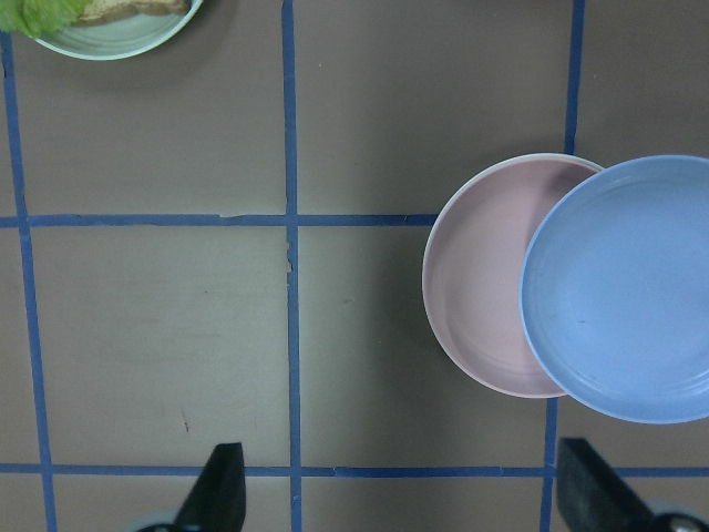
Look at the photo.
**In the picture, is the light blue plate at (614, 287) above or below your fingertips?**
Above

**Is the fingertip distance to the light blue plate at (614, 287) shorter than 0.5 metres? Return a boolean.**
True

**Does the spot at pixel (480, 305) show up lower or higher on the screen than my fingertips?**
Higher

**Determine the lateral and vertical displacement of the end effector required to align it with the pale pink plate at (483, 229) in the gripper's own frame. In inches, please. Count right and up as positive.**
[+3.8, +2.3]

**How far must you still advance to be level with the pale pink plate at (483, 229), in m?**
0.300

